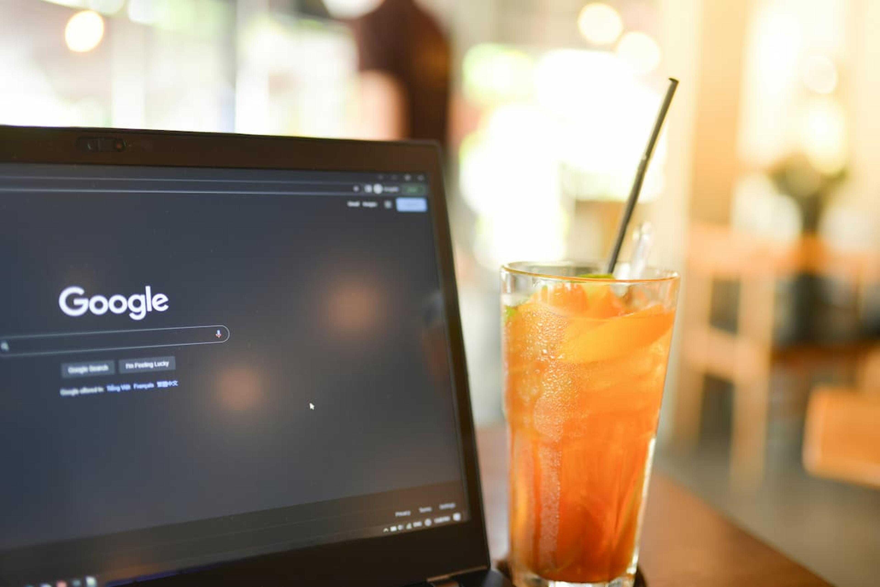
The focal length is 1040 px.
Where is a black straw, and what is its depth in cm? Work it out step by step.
Location: (642, 174)
Opposite edges: (608, 271), (673, 77)
Size in pixels = sqrt((673 - 608)^2 + (271 - 77)^2) = 205 px
Actual size: about 9.5 cm
Distance = focal length * actual size / size in pixels = 1040 * 9.5 / 205 = 48.2 cm
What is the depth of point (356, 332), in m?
0.474
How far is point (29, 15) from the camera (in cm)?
70.0
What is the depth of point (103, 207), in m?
0.454
